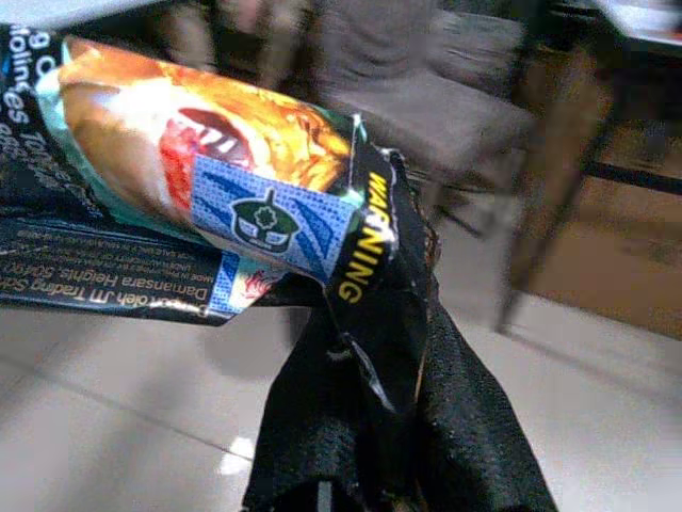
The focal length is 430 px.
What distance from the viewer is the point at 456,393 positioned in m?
0.061

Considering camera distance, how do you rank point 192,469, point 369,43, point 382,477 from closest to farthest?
point 382,477 < point 192,469 < point 369,43

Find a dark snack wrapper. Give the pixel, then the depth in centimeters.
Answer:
(203, 203), 6.2 centimeters

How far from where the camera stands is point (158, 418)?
877mm

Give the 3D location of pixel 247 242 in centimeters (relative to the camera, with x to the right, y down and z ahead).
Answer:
(-1.4, -0.1, 6.4)

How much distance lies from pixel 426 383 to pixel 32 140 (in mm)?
69

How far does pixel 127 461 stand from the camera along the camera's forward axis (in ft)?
2.707

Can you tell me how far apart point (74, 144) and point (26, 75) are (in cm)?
1.1

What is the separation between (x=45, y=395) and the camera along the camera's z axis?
2.908ft

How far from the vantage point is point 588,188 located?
0.935m

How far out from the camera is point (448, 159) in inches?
35.99

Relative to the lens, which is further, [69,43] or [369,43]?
[369,43]

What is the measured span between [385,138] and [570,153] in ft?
1.384

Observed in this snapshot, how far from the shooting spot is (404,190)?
0.227ft

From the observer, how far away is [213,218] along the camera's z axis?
6.3cm

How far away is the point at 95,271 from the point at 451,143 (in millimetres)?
929

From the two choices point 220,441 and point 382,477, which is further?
point 220,441

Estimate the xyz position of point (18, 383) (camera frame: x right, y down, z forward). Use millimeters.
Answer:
(-664, 274, 897)
